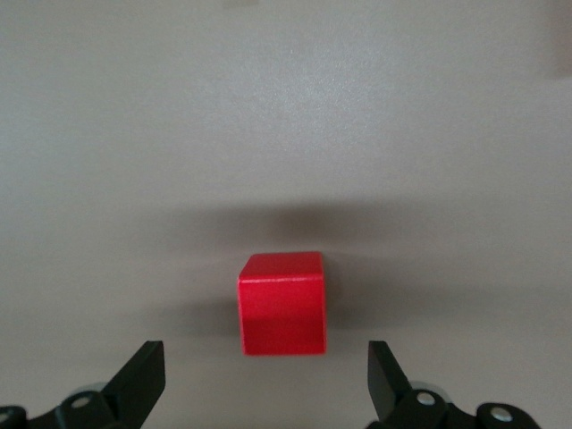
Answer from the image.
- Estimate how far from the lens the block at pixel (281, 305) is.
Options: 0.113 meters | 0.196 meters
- 0.196 meters
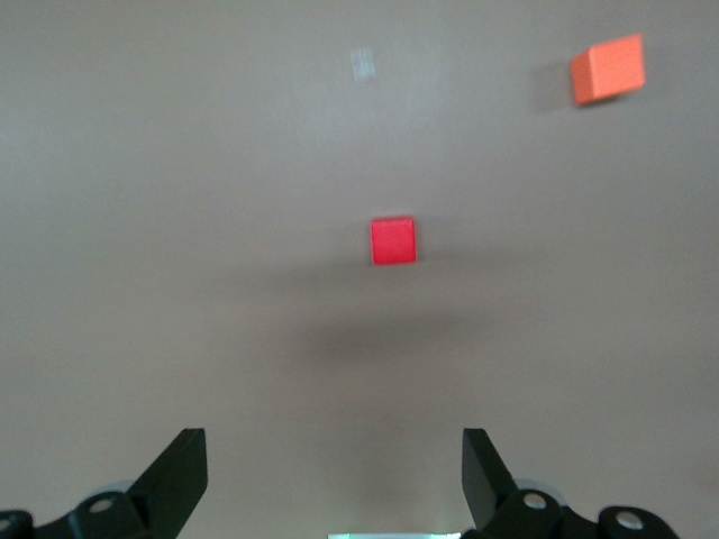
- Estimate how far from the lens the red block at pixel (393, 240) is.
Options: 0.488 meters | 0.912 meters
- 0.488 meters
